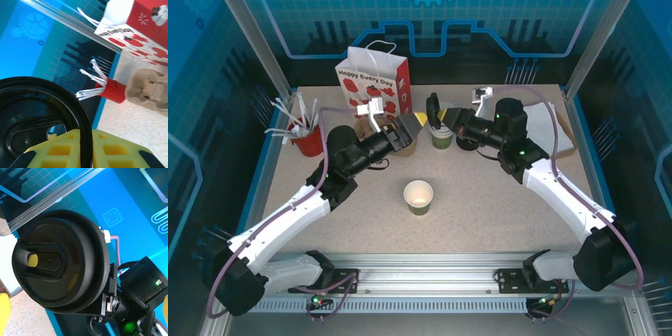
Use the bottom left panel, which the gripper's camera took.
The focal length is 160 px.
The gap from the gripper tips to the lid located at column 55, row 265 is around 4.6 cm.
